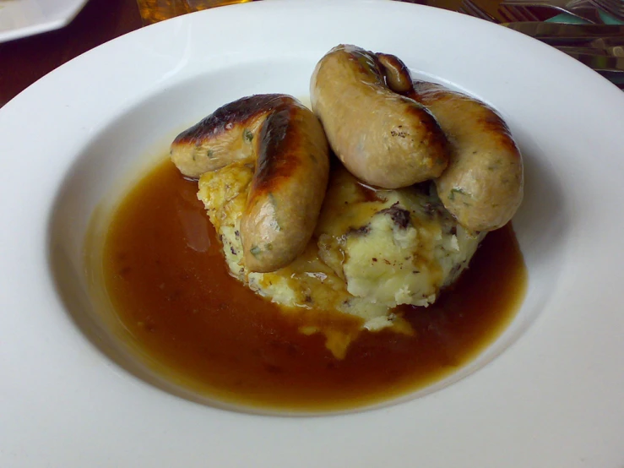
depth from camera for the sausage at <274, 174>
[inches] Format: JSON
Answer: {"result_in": 9.8}
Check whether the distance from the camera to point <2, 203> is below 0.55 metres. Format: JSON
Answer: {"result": true}
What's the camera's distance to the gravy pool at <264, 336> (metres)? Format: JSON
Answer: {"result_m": 0.281}
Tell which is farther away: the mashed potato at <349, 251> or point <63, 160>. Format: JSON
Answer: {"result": "point <63, 160>"}
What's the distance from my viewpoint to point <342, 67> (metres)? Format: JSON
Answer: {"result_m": 0.276}
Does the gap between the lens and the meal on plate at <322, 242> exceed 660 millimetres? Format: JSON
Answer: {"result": false}
